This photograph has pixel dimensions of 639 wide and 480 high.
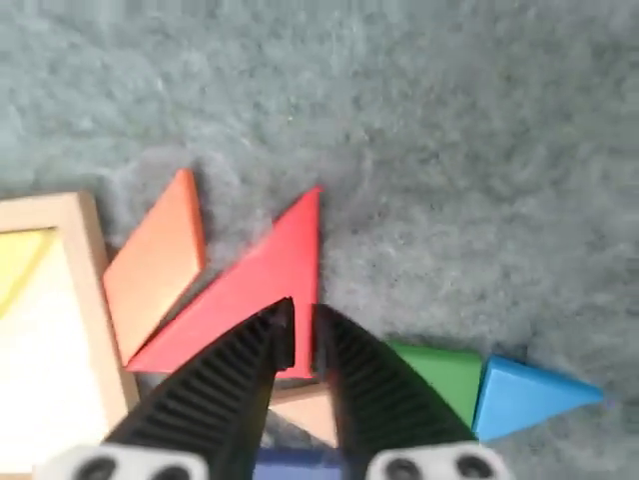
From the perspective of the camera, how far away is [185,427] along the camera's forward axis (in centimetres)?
8.3

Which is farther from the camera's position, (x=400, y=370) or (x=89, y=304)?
(x=89, y=304)

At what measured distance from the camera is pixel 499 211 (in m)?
0.150

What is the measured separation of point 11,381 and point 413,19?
198 mm

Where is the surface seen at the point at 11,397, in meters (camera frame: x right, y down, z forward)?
(-0.127, 0.063, 0.179)

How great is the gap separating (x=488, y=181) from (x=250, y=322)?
89 millimetres

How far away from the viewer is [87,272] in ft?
0.510

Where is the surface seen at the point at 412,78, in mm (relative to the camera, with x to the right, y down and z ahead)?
(27, -51, 143)

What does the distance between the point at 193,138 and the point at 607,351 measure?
0.160 metres

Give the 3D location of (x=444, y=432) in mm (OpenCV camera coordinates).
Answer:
(21, 35, 83)

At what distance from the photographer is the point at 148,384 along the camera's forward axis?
17.6 centimetres

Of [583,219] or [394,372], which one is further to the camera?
[583,219]

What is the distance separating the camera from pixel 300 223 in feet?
0.502

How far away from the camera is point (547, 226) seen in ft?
0.490

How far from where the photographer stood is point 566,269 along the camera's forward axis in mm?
152

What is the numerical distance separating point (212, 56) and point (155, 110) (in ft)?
0.087

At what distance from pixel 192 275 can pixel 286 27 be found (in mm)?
87

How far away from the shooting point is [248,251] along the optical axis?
6.28 inches

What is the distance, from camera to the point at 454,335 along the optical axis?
16.1 centimetres

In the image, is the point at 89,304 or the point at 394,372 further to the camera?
the point at 89,304

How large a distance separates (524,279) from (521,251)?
0.033ft
